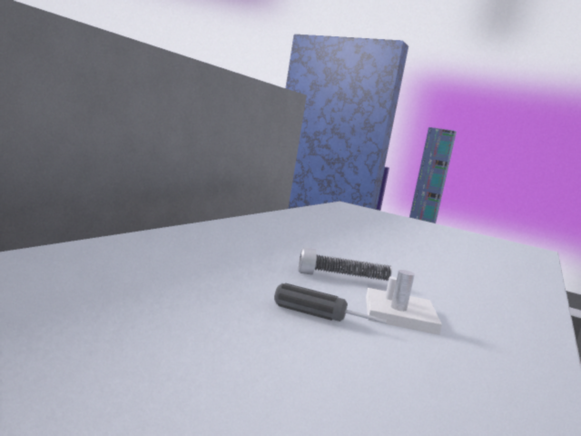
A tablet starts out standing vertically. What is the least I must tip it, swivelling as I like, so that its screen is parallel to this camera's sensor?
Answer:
11 degrees
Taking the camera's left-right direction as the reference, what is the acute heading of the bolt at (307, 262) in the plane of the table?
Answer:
1 degree
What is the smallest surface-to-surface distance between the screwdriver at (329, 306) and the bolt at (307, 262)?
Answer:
3.5 inches
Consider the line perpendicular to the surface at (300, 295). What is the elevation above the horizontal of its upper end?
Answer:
38 degrees
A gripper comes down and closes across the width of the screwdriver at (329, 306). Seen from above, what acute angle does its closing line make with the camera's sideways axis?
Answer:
75 degrees
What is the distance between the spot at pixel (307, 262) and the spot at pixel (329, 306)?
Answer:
4.9 inches
